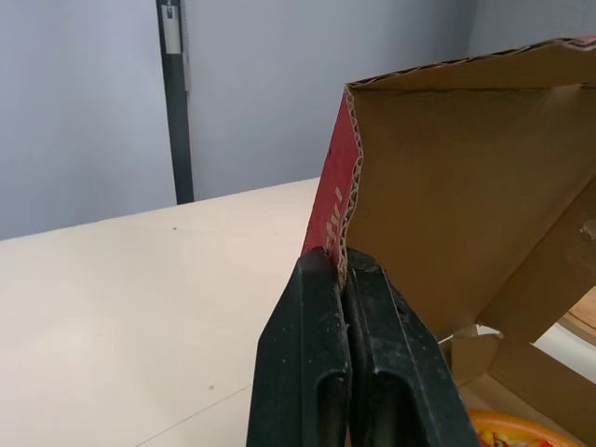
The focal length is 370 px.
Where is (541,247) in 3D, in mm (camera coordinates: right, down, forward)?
(175, 16, 266)

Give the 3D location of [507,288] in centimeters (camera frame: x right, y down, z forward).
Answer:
(16.2, 5.0, 28.9)

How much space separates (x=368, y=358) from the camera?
0.059 meters

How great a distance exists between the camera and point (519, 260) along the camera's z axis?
27.3 cm

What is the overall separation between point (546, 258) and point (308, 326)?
0.268 m

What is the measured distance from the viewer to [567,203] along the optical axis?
0.248 metres

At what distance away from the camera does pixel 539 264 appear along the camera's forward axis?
0.882 feet

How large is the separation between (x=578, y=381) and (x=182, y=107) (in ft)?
2.688

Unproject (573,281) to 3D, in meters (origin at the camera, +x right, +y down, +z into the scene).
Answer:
(0.190, 0.040, 0.256)

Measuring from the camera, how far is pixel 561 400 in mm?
272

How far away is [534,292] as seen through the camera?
27.5 centimetres

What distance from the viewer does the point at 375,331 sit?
63 millimetres

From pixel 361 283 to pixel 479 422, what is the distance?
0.248 meters

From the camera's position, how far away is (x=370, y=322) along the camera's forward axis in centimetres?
6.5

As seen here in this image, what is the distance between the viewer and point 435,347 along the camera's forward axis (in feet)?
0.207

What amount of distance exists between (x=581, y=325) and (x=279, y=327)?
0.442 meters
